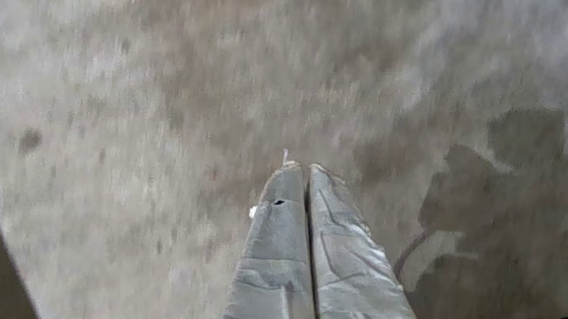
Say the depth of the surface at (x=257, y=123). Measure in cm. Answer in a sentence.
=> Seen from the camera, the surface at (x=257, y=123) lies at a depth of 51.5 centimetres.
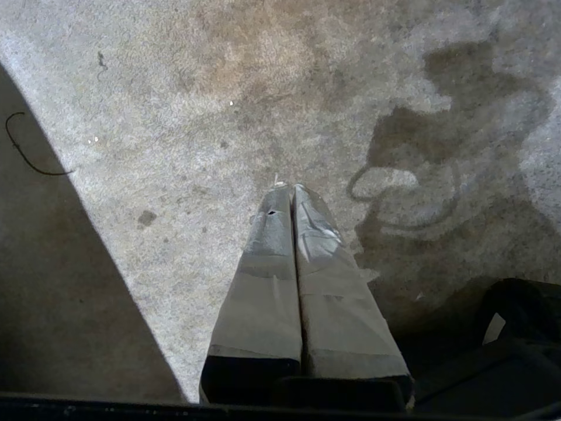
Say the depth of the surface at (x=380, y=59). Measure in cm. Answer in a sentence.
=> Seen from the camera, the surface at (x=380, y=59) lies at a depth of 42.5 centimetres.
